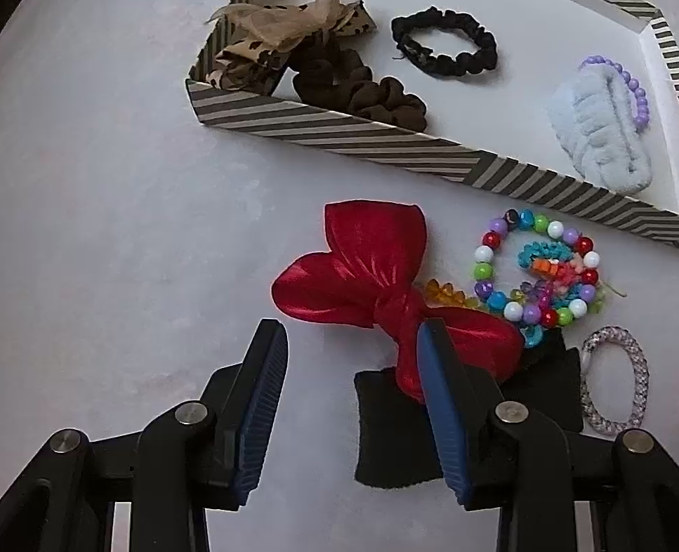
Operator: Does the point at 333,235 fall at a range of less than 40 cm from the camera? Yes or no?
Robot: Yes
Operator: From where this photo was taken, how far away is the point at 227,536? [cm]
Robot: 16.5 cm
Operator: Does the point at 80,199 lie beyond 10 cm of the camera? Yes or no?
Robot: Yes
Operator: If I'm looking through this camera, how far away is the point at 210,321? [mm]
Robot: 190 mm
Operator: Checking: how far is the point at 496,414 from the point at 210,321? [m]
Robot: 0.142 m
